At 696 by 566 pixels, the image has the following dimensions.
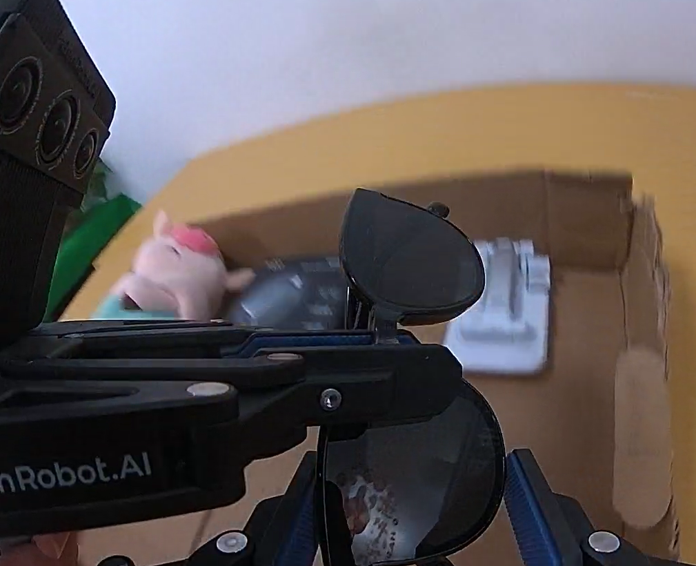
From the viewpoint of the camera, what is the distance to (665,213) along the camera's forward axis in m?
0.297

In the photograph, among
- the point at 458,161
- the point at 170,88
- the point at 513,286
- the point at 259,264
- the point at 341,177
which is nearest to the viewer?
the point at 513,286

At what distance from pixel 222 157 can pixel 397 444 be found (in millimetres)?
915

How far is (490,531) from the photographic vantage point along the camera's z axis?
0.587 feet

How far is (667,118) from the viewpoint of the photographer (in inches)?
16.47

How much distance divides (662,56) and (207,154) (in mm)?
992

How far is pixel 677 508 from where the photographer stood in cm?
14.5

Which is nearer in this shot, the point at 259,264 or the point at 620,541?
the point at 620,541

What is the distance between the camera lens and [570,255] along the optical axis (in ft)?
0.914

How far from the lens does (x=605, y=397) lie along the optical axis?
8.06 inches

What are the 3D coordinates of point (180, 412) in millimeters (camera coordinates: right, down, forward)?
(-28, 20, 63)

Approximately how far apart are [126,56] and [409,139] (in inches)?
31.33

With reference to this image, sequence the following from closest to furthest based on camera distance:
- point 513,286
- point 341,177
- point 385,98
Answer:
point 513,286
point 341,177
point 385,98

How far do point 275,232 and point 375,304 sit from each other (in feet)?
0.892

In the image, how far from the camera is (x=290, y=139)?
780 millimetres

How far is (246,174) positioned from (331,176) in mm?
227

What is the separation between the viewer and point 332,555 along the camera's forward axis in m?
0.097

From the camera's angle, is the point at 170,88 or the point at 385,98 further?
the point at 170,88

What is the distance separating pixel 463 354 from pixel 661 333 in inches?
4.85

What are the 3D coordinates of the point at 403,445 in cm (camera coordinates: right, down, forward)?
(1.5, 4.5, 11.0)

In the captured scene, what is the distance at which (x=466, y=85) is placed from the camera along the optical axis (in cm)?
69.2

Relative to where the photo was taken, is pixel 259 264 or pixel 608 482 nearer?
pixel 608 482

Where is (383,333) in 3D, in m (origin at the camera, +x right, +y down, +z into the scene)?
(0.010, 0.015, 0.120)
